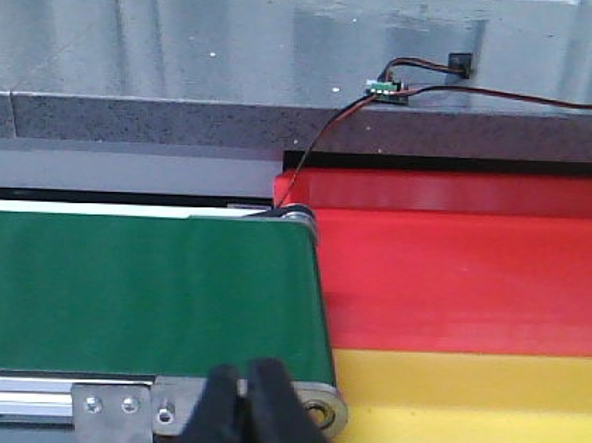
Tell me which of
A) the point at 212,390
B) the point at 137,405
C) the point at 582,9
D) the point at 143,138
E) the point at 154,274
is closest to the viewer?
the point at 212,390

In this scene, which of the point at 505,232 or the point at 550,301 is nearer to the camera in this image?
the point at 550,301

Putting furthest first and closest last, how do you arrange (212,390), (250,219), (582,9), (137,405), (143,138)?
(582,9) > (143,138) > (250,219) > (137,405) > (212,390)

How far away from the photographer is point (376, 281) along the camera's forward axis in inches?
19.70

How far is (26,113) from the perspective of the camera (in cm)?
54.9

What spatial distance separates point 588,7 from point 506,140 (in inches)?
25.86

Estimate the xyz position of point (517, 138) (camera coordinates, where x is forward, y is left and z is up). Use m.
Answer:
(0.570, -0.174, 0.065)

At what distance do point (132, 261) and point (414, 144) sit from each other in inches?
11.18

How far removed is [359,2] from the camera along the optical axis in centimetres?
104.9

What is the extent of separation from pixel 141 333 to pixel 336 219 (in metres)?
0.30

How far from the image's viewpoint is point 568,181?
60.0cm

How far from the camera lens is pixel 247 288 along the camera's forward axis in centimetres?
35.5

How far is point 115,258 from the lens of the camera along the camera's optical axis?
1.216ft

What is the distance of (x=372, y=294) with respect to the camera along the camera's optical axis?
0.48 meters

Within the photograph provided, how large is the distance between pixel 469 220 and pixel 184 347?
358 mm

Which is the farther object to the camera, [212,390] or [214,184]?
[214,184]

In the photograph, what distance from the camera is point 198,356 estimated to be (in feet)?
0.99

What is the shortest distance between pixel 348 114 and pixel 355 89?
0.210ft

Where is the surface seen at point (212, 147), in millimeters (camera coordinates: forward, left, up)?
(569, 69, 61)

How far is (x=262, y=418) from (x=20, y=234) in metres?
0.33

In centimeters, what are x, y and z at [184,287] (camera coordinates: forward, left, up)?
(35.2, 5.7, -3.4)

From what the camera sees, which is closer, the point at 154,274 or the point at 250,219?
the point at 154,274

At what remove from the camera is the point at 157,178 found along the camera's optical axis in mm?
598
